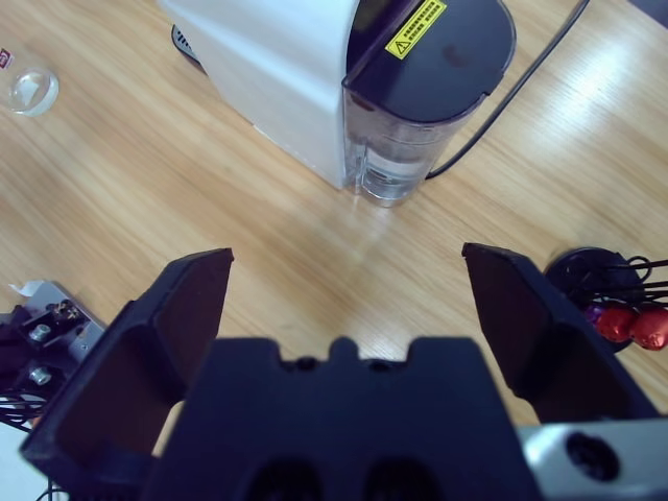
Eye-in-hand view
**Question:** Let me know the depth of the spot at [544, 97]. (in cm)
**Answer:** Around 34.6 centimeters

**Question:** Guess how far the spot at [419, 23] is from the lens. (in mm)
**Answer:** Around 177 millimeters

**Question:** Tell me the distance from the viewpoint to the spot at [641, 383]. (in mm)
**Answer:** Around 311 millimeters

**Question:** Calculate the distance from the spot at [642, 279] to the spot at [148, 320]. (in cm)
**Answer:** Around 43.0 centimeters

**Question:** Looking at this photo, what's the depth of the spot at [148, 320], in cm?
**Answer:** Around 7.0 centimeters

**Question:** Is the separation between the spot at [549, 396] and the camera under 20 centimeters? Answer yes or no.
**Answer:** Yes

